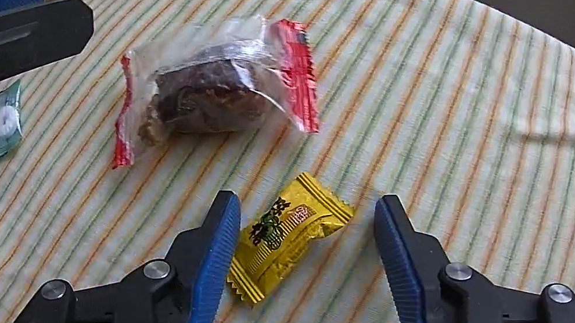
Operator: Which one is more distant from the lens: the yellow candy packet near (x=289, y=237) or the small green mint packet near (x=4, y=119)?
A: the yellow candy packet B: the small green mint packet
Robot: B
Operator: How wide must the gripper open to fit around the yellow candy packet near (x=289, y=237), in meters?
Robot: 0.020 meters
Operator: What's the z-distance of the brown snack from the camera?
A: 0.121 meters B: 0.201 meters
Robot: A
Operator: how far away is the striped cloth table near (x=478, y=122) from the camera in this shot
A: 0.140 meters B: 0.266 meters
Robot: A
